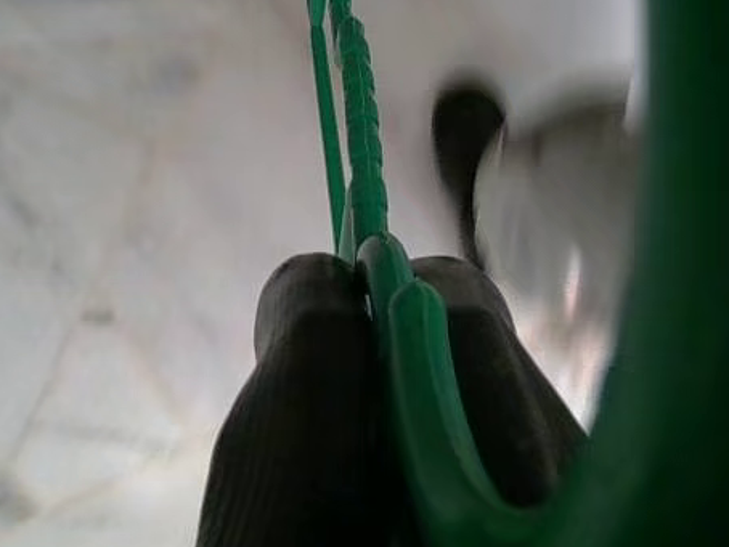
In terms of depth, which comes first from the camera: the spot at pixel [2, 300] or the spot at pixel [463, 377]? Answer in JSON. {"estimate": "spot at pixel [463, 377]"}
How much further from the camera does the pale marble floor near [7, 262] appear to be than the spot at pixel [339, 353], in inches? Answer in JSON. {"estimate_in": 22.5}
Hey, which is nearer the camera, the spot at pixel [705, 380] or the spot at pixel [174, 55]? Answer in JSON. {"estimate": "spot at pixel [705, 380]"}
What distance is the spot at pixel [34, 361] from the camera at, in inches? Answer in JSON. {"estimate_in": 25.7}
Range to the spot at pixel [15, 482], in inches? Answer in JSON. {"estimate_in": 26.6}
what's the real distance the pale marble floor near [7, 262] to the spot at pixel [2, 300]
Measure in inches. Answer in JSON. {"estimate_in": 1.6}
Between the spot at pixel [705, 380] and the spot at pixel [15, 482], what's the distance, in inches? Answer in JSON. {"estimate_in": 29.8}
